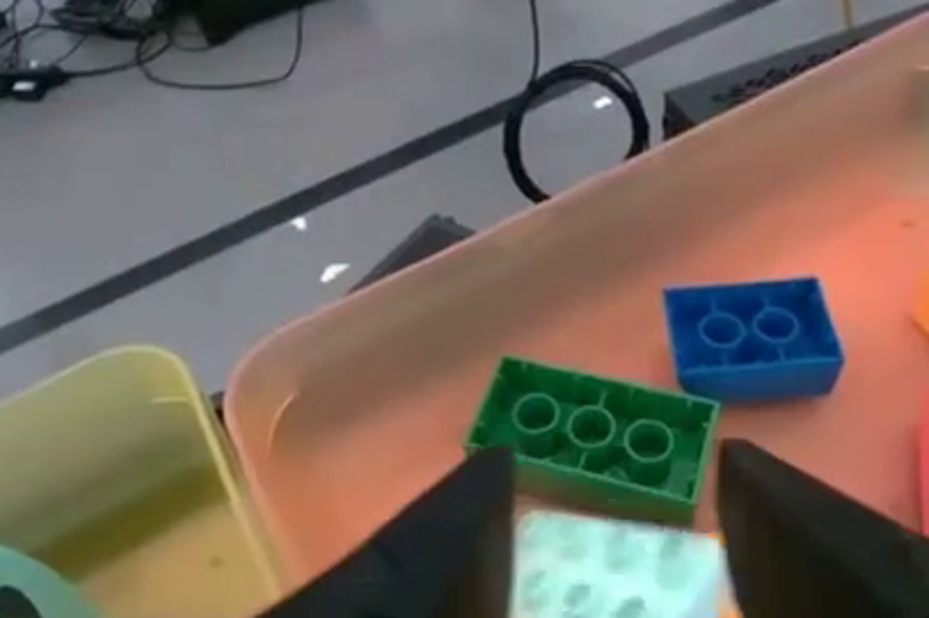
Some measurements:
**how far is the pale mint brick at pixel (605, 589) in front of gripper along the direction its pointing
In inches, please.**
1.7 in

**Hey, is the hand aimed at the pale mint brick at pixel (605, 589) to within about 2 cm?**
no

